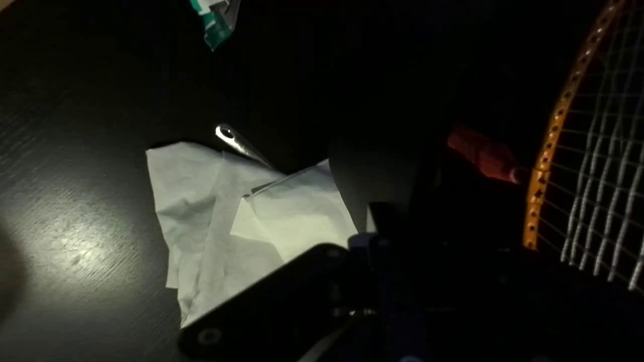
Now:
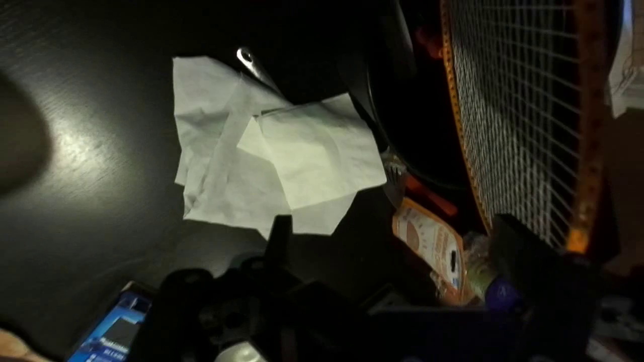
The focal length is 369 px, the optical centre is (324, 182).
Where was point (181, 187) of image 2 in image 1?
[174, 290]
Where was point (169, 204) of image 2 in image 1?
[164, 310]
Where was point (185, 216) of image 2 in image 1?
[182, 324]
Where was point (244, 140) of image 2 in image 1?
[237, 225]
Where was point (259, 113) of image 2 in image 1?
[250, 192]
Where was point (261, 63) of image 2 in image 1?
[244, 136]
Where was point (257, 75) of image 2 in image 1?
[242, 150]
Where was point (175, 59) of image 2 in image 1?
[148, 152]
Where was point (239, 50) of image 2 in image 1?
[218, 128]
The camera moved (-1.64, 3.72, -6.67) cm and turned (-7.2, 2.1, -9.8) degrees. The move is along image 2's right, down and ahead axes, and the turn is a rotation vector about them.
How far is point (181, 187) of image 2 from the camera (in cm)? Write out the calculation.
Same point in image 1: (174, 290)
Lens distortion: small
Corrected for the turn = (174, 290) rotated by (7.2, -2.1, 9.8) degrees = (150, 215)
Parallax in x = 150 − 181 = -31 px
Pixels from centre = 150 − 324 = -174 px
Depth = (focal length × move right − pixels from centre × move ahead) / parallax = (369 × (-1.64) − (-174) × (-6.67)) / (-31) = (-605.16 − 1160.58) / (-31) = -1765.74 / (-31) = 57.0 cm
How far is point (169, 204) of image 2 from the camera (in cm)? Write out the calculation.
Same point in image 1: (164, 310)
Lens distortion: small
Corrected for the turn = (164, 310) rotated by (7.2, -2.1, 9.8) degrees = (137, 233)
Parallax in x = 137 − 169 = -32 px
Pixels from centre = 137 − 324 = -187 px
Depth = (focal length × move right − pixels from centre × move ahead) / parallax = (369 × (-1.64) − (-187) × (-6.67)) / (-32) = (-605.16 − 1247.29) / (-32) = -1852.45 / (-32) = 57.9 cm
